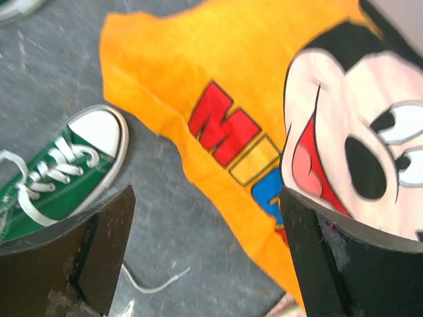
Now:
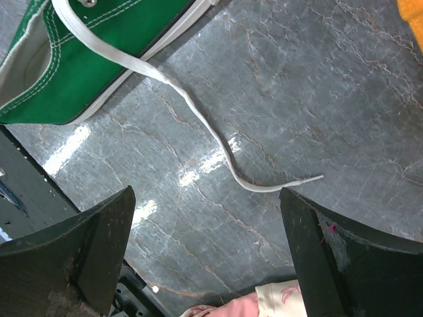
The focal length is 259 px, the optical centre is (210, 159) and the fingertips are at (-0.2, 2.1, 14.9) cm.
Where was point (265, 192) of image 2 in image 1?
[159, 292]
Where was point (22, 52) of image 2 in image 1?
out of view
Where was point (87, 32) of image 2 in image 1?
[36, 211]
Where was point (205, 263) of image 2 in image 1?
out of view
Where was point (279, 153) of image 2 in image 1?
[161, 261]
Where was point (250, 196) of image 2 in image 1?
[150, 299]
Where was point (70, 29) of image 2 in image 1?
[26, 211]
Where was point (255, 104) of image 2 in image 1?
[140, 234]
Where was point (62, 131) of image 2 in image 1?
out of view
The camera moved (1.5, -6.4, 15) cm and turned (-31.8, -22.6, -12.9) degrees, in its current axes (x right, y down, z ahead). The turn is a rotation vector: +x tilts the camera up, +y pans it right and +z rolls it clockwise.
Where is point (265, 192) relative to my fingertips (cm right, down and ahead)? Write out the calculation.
In image 1: (159, 292)
Lens distortion: small
Corrected for the turn = (159, 292) rotated by (31.8, 22.6, 12.9) degrees = (254, 135)
Disparity in y = 135 - 192 = -57 px
Pixels from centre = 135 - 159 = -24 px
Depth = (focal length × move down - pixels from centre × move ahead) / disparity = (259 × (-6.4) - (-24) × 15) / (-57) = (-1657.6 - (-360)) / (-57) = -1297.6 / (-57) = 22.8 cm
Right of the camera = (x - centre x) × depth / focal length = (265 - 210) × 22.8 / 259 = 4.8 cm
Down from the camera = (y - centre y) × depth / focal length = (192 - 159) × 22.8 / 259 = 2.9 cm
From the fingertips = (right, down, depth) - fingertips = (4.8, 2.9, 22.8) - (-0.2, 2.1, 14.9) = (5.0, 0.8, 7.9) cm
Between the fingers? no
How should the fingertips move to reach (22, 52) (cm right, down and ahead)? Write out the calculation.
In image 1: out of view, so can't triangulate
Depth ≈ 17.6 cm
Right of the camera ≈ -13.0 cm
Down from the camera ≈ -7.3 cm
From the fingertips = (right, down, depth) - fingertips = (-13.0, -7.3, 17.6) - (-0.2, 2.1, 14.9) = (-12.8, -9.4, 2.7) cm
Between the fingers? no
